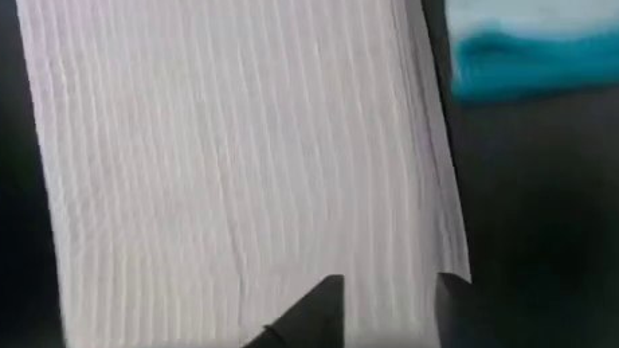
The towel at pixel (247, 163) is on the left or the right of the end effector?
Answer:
left
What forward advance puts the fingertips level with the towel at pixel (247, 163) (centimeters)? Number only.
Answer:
8.9
